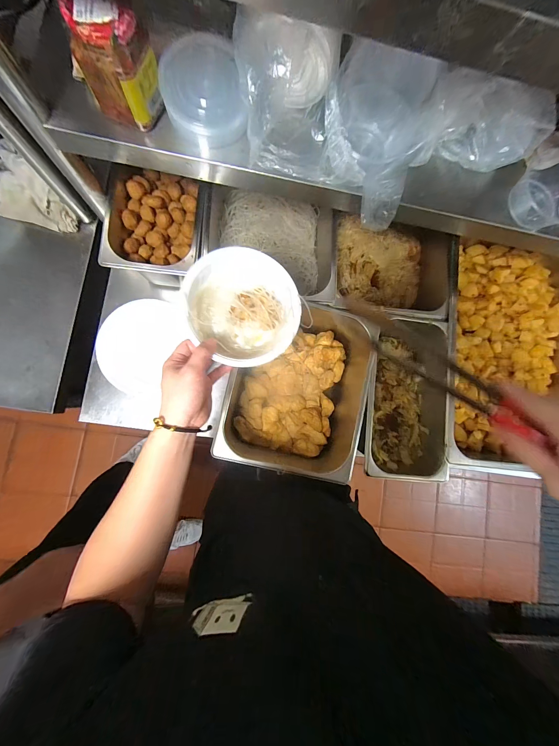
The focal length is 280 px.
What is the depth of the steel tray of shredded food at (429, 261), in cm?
62.5
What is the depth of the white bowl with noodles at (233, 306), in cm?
42.2
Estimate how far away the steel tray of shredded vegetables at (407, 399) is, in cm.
58.8
